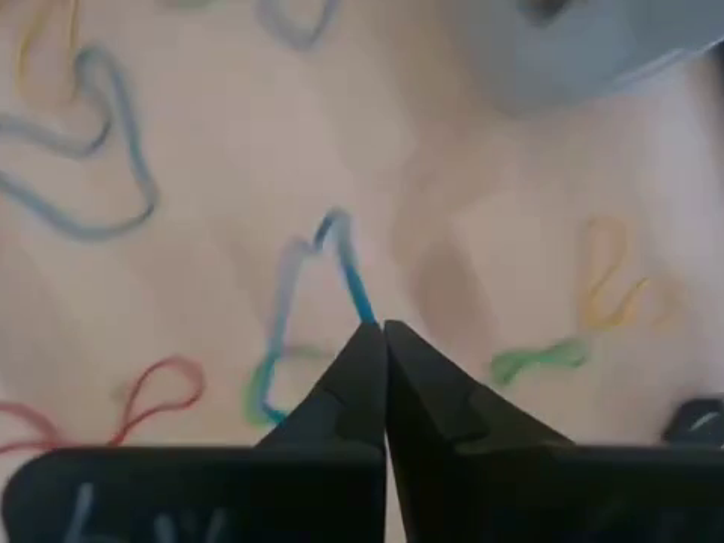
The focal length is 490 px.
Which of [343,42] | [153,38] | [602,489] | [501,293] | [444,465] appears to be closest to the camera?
[602,489]

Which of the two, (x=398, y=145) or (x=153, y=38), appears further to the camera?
(x=398, y=145)

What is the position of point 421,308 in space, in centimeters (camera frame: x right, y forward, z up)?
(3.8, 32.5, -2.4)

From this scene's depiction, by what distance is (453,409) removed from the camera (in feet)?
0.223

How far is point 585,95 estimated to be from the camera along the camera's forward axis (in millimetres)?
341

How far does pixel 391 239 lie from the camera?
12.39 inches

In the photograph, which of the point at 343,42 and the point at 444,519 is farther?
the point at 343,42

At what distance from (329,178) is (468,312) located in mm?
129

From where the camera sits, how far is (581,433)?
0.373m

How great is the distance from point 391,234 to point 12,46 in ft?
0.769

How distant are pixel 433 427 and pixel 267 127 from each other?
0.829 feet

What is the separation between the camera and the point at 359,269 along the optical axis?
0.310 metres

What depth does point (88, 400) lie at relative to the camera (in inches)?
10.41

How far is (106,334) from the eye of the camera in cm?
26.5

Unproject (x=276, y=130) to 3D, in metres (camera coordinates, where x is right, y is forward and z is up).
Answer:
(-0.051, 0.287, 0.084)

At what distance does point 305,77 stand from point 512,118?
141 millimetres

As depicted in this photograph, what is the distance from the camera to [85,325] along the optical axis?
0.261 metres

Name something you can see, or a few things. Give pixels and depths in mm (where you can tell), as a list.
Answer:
- bin [611, 46]: 352 mm
- blue rubber band [320, 287]
